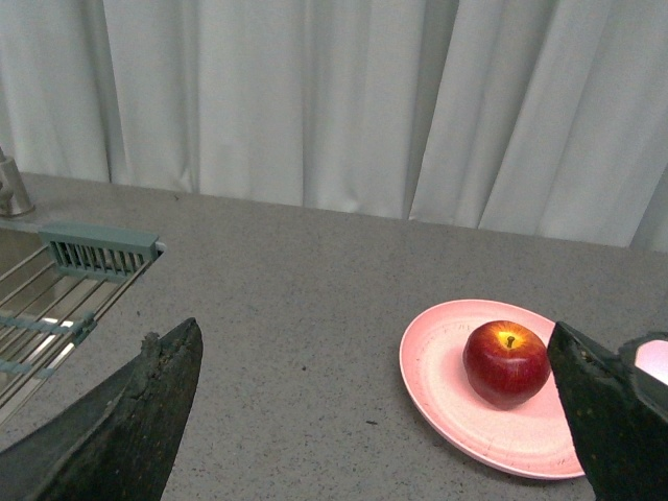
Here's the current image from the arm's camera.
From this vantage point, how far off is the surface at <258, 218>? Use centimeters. 74.8 centimeters.
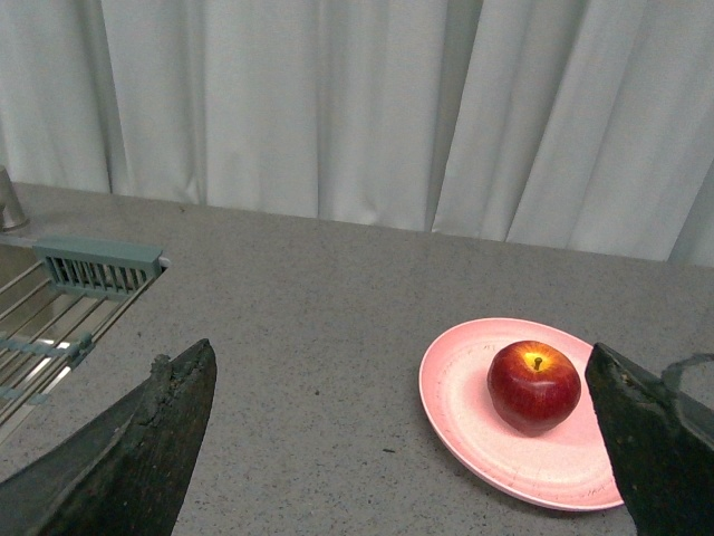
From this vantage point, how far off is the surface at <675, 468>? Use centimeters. 7.5 centimeters.
